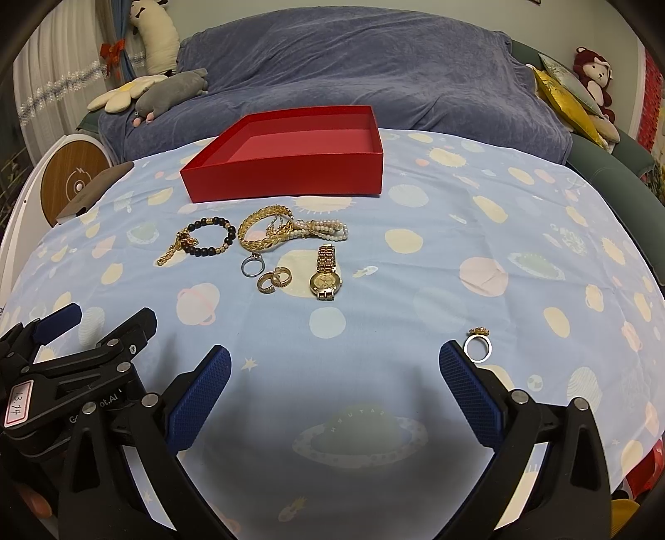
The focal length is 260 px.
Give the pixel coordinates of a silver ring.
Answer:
(252, 265)

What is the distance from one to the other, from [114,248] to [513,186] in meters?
0.56

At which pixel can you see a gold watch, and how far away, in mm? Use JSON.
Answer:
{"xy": [325, 278], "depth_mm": 192}

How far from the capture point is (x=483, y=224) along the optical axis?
0.24 metres

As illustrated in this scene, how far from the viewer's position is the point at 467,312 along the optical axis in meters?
0.17

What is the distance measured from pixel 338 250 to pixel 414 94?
34.14 inches

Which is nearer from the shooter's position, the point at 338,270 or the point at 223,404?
the point at 223,404

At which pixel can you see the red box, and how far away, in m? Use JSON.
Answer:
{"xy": [286, 187], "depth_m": 0.271}

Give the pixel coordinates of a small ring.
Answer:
(478, 346)

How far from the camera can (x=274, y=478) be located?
10.4 centimetres

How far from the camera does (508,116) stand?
686 millimetres

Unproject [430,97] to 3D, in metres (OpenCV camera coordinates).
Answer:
(0.359, -0.632, 0.734)

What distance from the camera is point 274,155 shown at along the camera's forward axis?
0.36 metres

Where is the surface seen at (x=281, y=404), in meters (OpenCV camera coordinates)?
(-0.031, 0.080, 0.136)

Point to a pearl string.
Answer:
(323, 229)

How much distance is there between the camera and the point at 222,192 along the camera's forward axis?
0.28 metres

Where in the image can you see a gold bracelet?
(265, 233)

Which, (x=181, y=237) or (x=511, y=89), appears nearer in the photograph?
(x=181, y=237)

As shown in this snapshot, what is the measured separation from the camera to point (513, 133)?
698 millimetres

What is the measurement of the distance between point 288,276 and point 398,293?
0.09 metres

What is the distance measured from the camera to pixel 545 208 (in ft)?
0.87

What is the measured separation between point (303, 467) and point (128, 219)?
1.236 ft

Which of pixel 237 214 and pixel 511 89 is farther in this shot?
pixel 511 89
